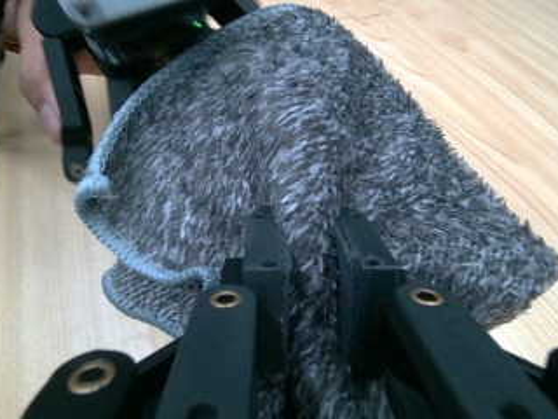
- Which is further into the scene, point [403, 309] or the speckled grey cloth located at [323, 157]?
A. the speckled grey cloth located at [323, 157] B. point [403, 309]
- A.
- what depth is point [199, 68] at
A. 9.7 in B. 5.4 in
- B.
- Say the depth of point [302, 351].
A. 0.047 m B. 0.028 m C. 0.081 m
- C.
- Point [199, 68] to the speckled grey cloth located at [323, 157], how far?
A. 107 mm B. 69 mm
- B.
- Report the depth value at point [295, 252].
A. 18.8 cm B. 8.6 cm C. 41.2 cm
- B.
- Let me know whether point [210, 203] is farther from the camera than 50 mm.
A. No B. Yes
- B.
